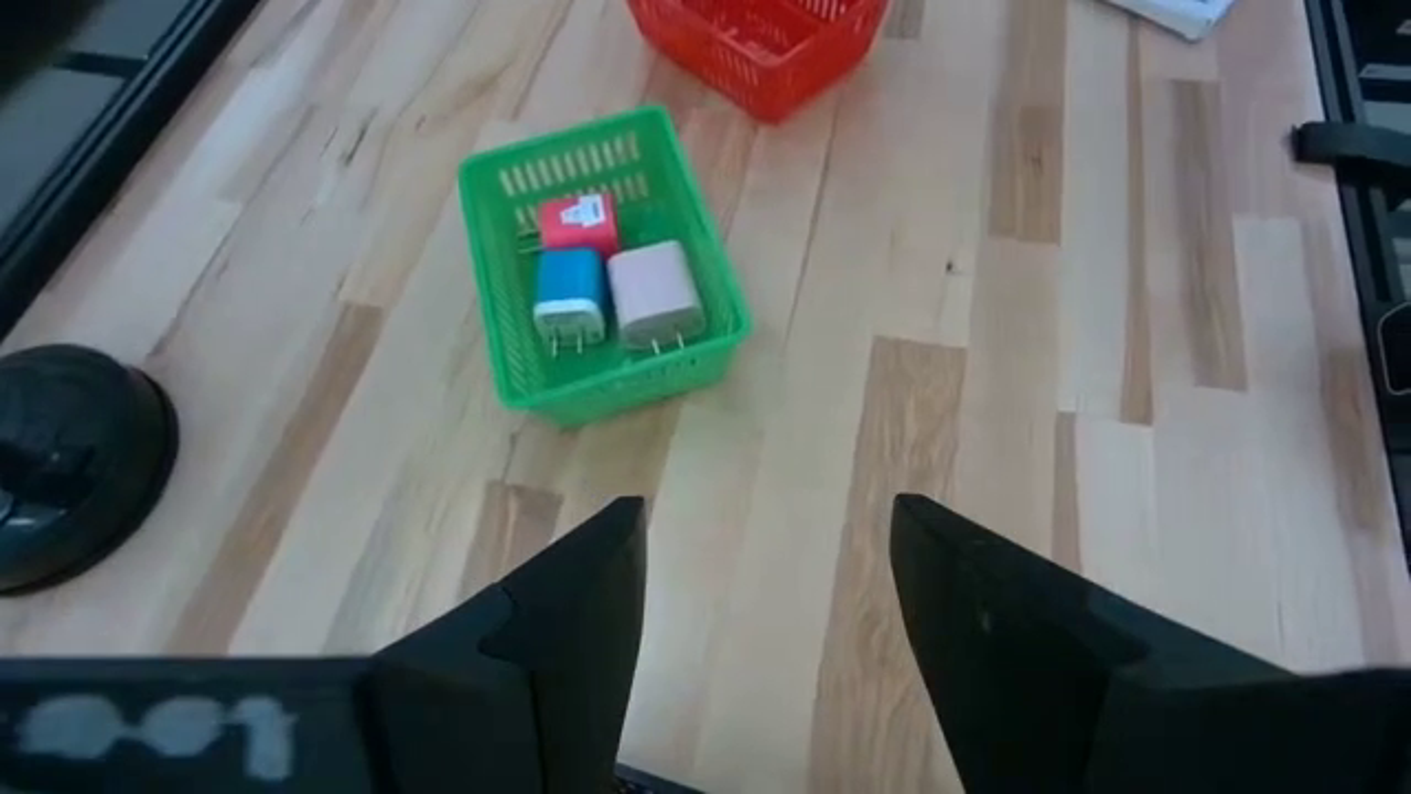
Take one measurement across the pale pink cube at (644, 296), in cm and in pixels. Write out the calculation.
Real size ≈ 4.0 cm
Endpoints: (616, 303), (696, 285)
Size in the image = √((696 − 616)² + (303 − 285)²) = 82 px
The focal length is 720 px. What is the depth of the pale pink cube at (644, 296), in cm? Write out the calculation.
Depth = focal length × real size ÷ size in the image = 720 × 4.0 ÷ 82 = 35.1 cm
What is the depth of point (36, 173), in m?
0.45
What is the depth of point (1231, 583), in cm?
30.5
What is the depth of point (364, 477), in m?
0.36
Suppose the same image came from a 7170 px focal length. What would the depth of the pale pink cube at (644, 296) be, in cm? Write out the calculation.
Depth = focal length × real size ÷ size in the image = 7170 × 4.0 ÷ 82 = 349.8 cm
